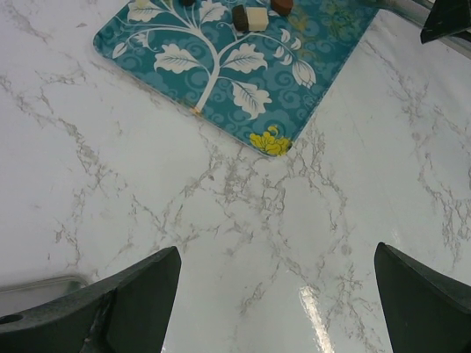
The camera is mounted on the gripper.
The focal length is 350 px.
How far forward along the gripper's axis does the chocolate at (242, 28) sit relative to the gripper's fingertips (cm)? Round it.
38 cm ahead.

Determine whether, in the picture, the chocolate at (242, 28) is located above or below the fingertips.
The chocolate at (242, 28) appears above the fingertips in the picture.

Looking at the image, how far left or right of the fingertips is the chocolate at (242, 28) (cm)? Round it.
About 5 cm to the left, I think.

